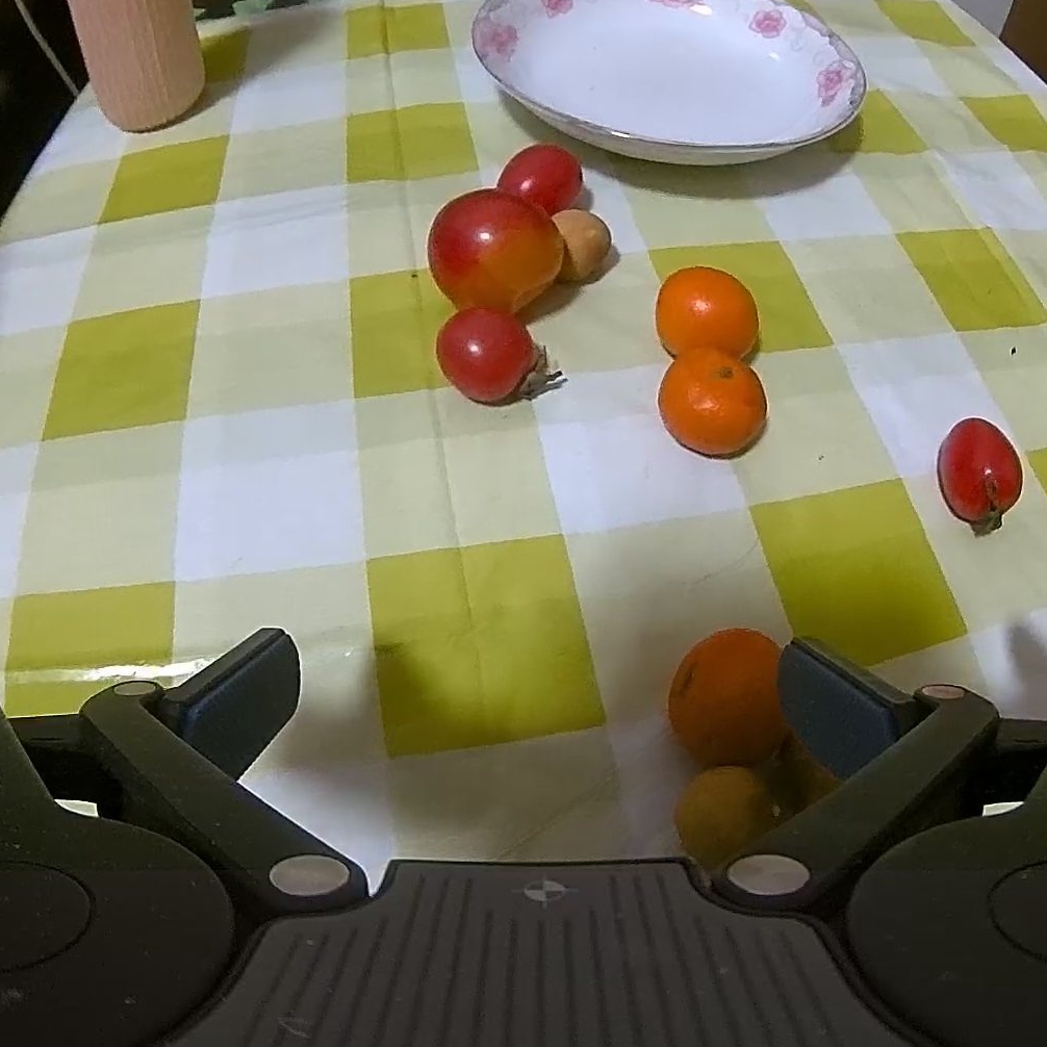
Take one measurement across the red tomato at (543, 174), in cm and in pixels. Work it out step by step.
Actual size ≈ 2.8 cm
Opposite edges: (511, 158), (579, 193)
Size in pixels = √((579 − 511)² + (193 − 158)²) = 76 px
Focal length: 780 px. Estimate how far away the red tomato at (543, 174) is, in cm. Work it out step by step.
Depth = focal length × actual size / size in pixels = 780 × 2.8 / 76 = 28.7 cm
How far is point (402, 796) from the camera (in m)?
0.174
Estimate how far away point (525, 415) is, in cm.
24.0
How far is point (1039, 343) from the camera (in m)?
0.270
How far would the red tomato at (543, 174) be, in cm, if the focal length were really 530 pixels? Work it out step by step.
Depth = focal length × actual size / size in pixels = 530 × 2.8 / 76 = 19.5 cm
